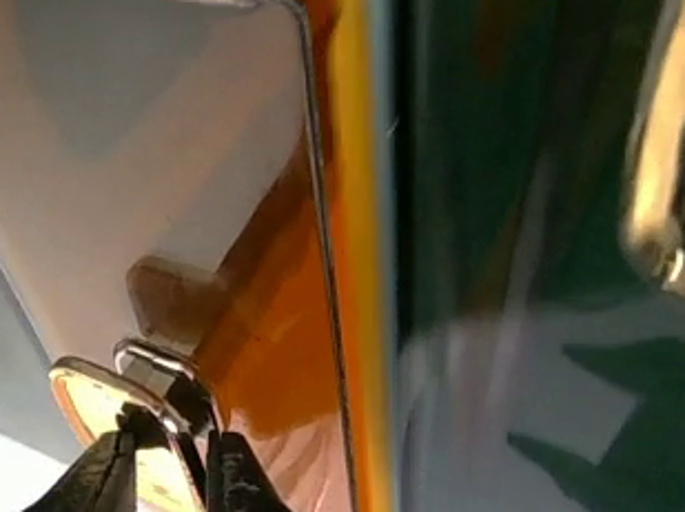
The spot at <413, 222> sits 104 mm from the camera.
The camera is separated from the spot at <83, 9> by 99 mm.
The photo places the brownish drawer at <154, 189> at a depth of 118 mm.
